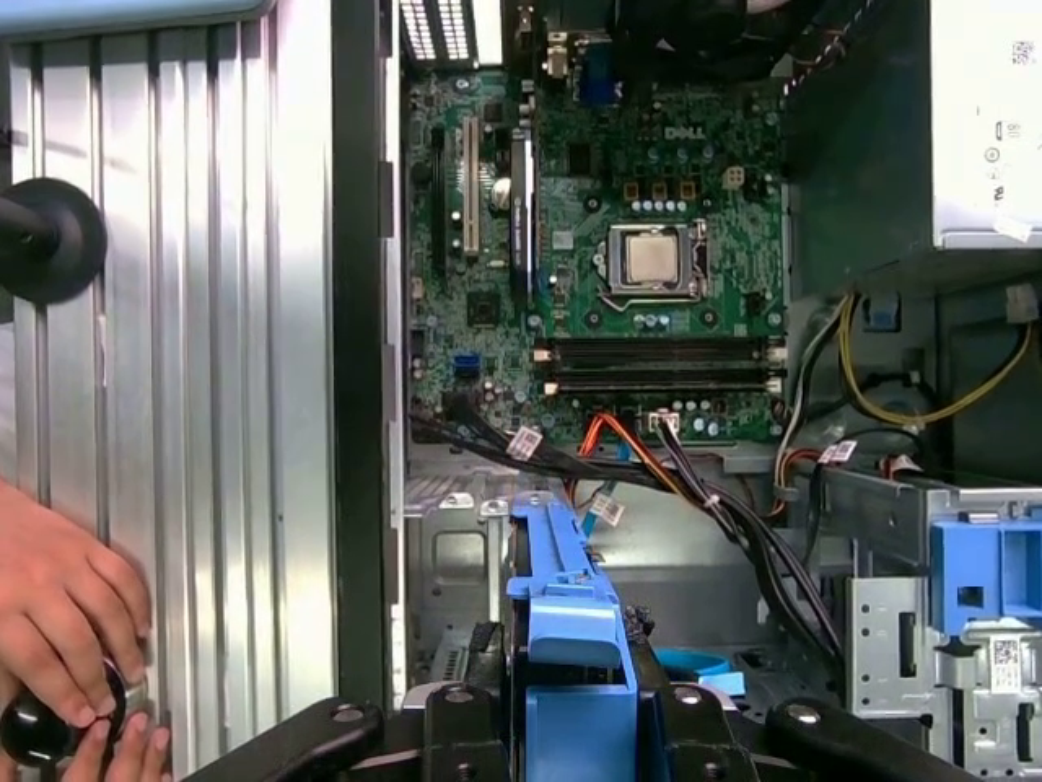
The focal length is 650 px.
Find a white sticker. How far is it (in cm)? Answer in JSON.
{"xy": [1006, 680], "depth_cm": 27.3}
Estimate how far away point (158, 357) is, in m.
0.434
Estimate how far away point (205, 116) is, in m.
0.433
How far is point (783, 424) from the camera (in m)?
0.413
